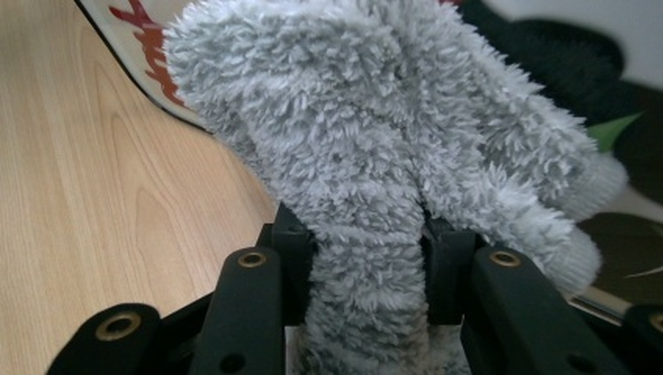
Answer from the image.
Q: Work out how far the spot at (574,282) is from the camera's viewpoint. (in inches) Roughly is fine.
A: It's roughly 3 inches from the lens.
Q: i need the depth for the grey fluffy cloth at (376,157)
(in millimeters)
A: The camera is 78 millimeters from the grey fluffy cloth at (376,157).
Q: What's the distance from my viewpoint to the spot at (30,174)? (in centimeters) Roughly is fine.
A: About 22 centimeters from the camera.
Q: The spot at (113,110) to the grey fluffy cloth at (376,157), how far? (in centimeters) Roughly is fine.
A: My estimate is 20 centimeters.
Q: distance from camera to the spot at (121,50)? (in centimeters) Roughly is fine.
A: Around 16 centimeters.
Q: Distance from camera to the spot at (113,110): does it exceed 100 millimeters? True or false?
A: true
